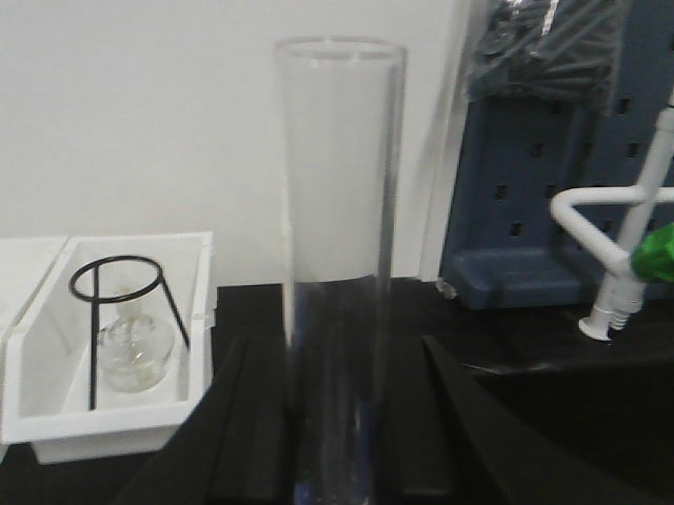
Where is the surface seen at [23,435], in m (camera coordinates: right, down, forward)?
(-0.246, 0.153, 0.408)

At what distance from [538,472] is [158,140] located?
61.7 cm

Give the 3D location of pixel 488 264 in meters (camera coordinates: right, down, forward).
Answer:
(0.198, 0.036, 0.703)

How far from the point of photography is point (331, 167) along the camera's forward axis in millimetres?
86

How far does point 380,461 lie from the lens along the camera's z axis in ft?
0.274

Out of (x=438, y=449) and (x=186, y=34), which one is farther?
(x=186, y=34)

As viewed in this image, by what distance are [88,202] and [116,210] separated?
32mm

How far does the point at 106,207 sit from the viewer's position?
2.110ft

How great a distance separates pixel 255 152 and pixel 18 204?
11.26 inches

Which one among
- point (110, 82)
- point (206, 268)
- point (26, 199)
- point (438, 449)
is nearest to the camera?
point (438, 449)

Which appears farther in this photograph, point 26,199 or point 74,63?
point 26,199

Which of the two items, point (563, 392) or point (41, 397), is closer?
point (41, 397)

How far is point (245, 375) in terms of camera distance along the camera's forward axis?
0.316 feet

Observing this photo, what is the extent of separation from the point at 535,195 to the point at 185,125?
45.7 cm

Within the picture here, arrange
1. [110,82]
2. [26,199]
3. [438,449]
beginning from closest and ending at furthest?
[438,449], [110,82], [26,199]

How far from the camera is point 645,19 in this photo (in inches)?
24.15

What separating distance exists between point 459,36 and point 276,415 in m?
0.613

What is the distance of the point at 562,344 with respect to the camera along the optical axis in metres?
0.637

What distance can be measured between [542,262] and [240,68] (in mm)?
467

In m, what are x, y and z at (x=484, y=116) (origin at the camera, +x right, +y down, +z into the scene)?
(0.175, -0.148, 0.638)

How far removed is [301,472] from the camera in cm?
9.7

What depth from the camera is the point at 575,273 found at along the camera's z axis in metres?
0.702

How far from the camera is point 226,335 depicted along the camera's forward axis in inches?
24.48
